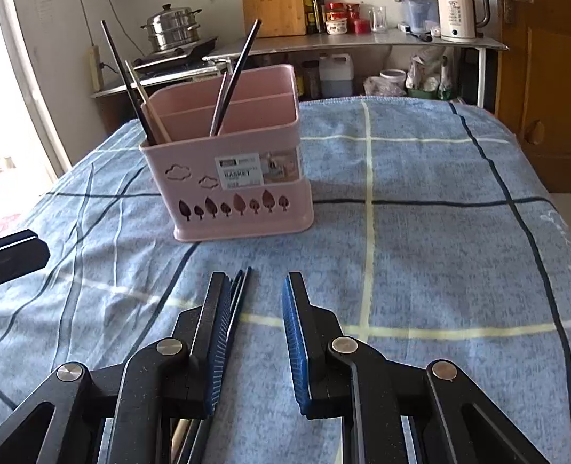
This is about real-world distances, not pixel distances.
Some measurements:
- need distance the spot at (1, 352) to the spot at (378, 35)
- 146.4 cm
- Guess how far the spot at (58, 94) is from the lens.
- 111.2 cm
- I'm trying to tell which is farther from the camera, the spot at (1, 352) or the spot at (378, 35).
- the spot at (378, 35)
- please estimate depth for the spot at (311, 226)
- 31.8 cm
